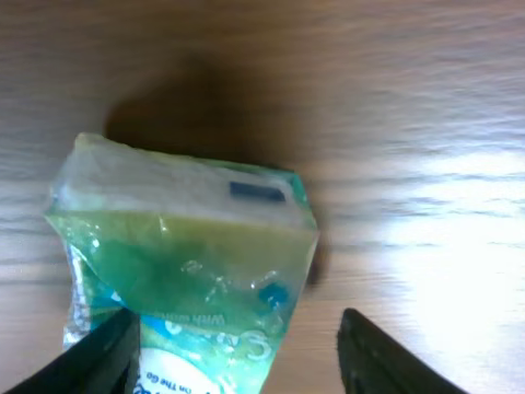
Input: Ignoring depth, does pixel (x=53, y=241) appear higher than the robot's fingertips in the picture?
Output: yes
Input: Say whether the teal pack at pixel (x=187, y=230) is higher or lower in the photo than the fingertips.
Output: higher
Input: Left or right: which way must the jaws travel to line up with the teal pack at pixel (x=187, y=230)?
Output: left
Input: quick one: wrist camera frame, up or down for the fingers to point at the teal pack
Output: up
